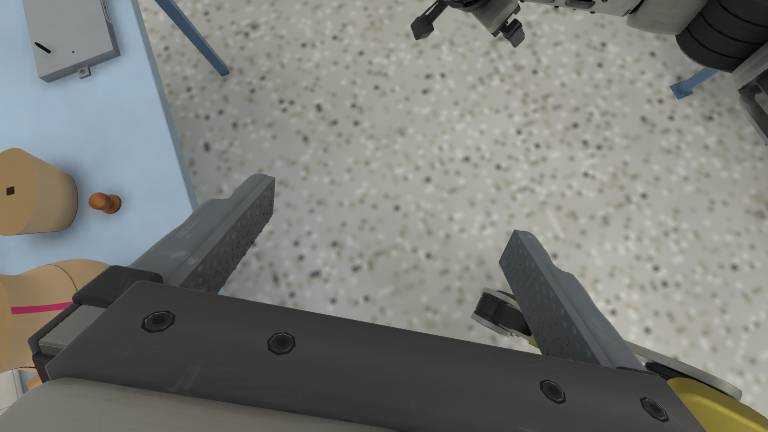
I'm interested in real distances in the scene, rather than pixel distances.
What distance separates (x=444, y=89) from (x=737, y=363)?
154.6 centimetres

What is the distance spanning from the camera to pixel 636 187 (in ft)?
4.41

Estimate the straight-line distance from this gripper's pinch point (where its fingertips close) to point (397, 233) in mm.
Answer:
1202

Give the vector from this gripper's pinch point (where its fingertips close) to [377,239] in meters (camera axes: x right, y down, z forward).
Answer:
(-0.031, 0.095, 1.198)

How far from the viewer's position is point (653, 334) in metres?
1.24

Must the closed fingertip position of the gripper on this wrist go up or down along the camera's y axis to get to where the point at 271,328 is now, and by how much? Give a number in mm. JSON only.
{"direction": "down", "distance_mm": 18}

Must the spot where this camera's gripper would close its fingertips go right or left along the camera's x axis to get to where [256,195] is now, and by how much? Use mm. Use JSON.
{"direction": "left", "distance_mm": 54}

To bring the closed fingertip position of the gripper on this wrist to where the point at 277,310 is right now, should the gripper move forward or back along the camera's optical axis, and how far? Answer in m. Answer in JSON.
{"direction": "back", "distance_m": 0.090}

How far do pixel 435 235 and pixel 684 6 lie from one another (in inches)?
42.29

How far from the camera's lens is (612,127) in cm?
139.4

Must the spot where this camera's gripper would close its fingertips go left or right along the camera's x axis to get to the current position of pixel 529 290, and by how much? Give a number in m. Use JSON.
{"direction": "right", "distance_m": 0.053}

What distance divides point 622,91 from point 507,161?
60.4 centimetres

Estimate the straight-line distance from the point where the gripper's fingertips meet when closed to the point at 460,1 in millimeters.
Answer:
394

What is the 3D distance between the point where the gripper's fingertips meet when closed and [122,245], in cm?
72.2

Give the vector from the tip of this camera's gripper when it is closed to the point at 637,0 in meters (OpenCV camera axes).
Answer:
(0.242, -0.212, 0.164)

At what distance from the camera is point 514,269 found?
0.468ft

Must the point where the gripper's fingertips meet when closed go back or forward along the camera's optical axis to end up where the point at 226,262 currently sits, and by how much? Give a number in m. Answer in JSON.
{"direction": "back", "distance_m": 0.046}

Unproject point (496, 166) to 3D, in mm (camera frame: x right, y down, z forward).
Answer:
(479, -211, 1385)

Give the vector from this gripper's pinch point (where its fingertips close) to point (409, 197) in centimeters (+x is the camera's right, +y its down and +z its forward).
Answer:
(10.3, -8.1, 122.4)

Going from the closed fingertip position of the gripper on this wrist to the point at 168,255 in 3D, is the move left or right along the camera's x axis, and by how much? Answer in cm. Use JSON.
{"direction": "left", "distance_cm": 6.1}
